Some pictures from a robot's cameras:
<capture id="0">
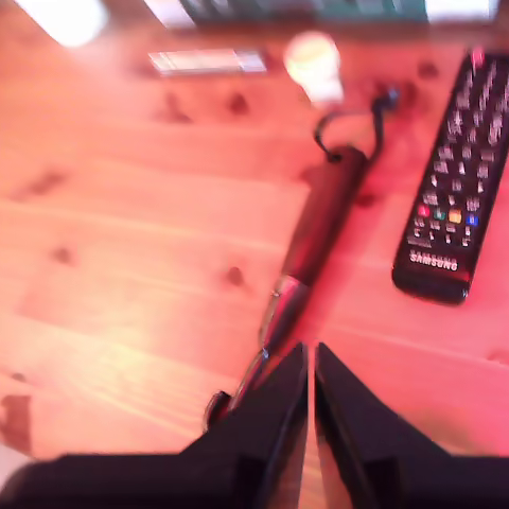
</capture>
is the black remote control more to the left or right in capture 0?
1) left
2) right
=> 2)
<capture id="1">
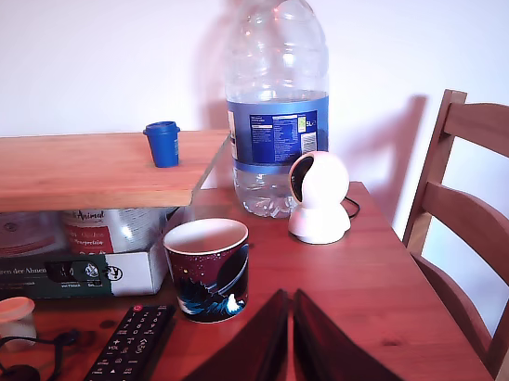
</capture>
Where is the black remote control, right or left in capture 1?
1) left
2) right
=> 1)
